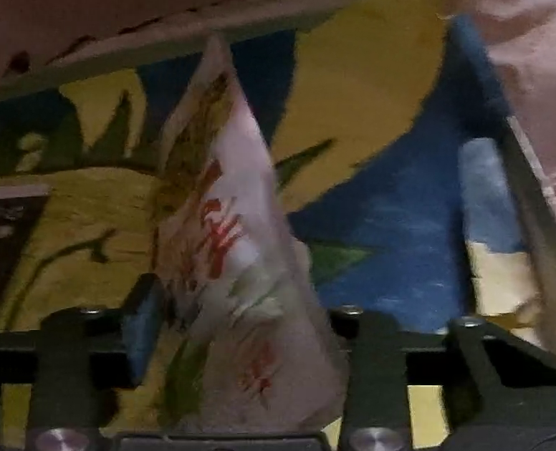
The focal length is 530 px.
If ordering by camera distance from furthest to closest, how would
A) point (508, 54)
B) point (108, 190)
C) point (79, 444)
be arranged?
point (108, 190), point (508, 54), point (79, 444)

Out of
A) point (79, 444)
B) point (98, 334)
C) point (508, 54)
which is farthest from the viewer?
point (508, 54)

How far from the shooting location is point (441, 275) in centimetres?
19.1

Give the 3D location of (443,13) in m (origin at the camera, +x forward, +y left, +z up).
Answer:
(0.238, -0.083, 0.100)

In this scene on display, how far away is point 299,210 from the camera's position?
0.229 metres

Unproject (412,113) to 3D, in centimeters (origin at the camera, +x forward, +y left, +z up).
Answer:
(24.5, -6.4, 5.2)

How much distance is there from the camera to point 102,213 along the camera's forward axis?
25.3 cm

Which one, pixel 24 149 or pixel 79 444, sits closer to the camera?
pixel 79 444

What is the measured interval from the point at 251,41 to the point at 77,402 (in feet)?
0.847

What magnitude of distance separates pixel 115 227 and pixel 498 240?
0.551ft

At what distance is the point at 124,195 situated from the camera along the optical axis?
0.848 feet

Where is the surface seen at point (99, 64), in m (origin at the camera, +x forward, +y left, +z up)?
(0.306, 0.109, 0.098)

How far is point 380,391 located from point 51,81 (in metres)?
0.306

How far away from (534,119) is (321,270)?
0.390ft

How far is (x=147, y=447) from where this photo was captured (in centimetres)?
5.9

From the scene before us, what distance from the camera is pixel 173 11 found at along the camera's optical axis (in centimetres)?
48.5

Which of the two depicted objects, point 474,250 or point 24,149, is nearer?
point 474,250

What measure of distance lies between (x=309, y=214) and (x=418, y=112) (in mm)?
73

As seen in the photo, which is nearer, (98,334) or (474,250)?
(98,334)

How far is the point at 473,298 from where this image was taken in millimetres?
180

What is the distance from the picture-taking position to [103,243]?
240mm

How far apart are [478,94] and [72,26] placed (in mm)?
423

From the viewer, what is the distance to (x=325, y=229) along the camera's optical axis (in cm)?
21.9
